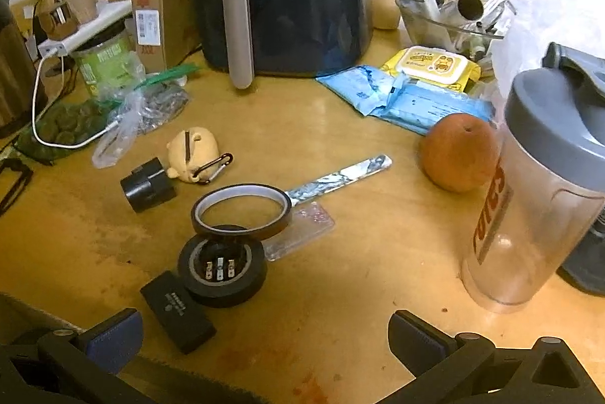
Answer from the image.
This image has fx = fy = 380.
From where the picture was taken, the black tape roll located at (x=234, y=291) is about 28.6 cm away.
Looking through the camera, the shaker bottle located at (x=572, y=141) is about 13.3 cm away.
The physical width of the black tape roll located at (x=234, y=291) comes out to 7.3 cm.
